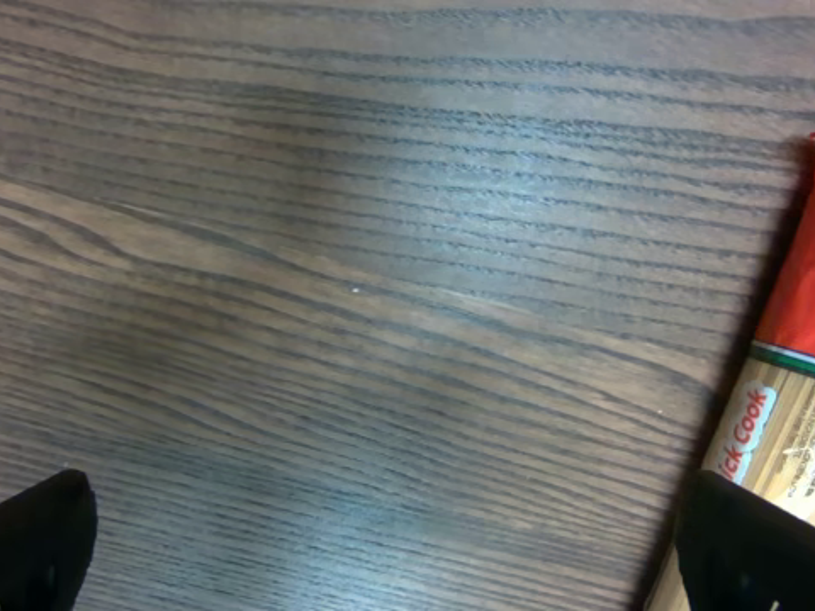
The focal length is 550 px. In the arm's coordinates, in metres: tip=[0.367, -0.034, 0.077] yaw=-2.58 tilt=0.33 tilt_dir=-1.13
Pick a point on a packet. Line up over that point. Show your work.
Packet: at (814, 443)
Spot straight below the gripper: (363, 378)
Gap right in the picture ≈ 0.128 m
Gap up in the picture ≈ -0.011 m
Picture right, in the arm's axes = (cos(yaw), sin(yaw)) = (cos(-2.58), sin(-2.58)) = (-0.846, -0.533)
Picture up, in the arm's axes = (-sin(yaw), cos(yaw)) = (0.533, -0.846)
Move = gap right × picture right + gap up × picture up = 0.128 × (-0.846, -0.533) + (-0.011) × (0.533, -0.846) = (-0.114, -0.059) m
Target = tip + move = (0.367, -0.034) + (-0.114, -0.059) = (0.253, -0.093) m
Length of the move = √((-0.114)² + (-0.059)²) = 0.128 m
Already lined up (within 0.02 m)? 0.128 ≥ 0.02, so no
